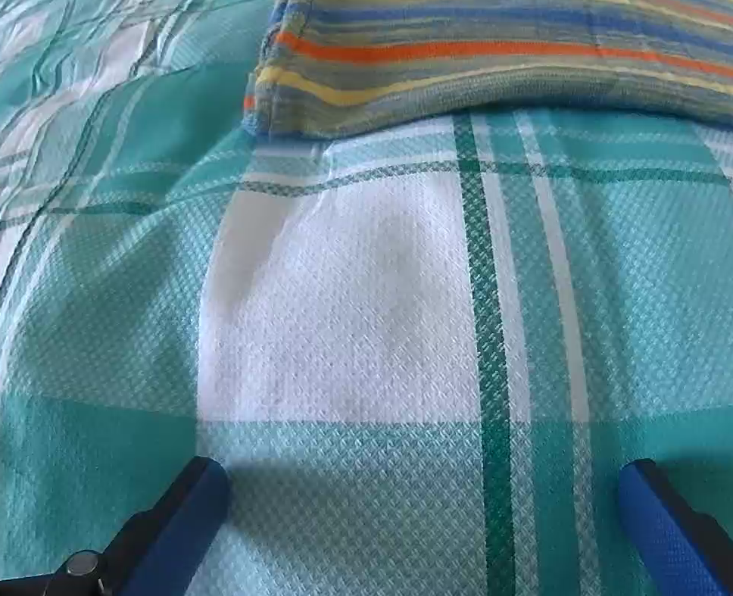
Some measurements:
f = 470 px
the teal plaid bedspread seen at 348,320 depth value (inches):
4.7
sensor-to-striped garment seen at 547,33 distance (inches):
6.9
the point at 453,162 distance from viewpoint (inches):
5.5
depth to the point at 101,216 (inches):
6.1
the point at 700,438 camera distance (inches):
3.6
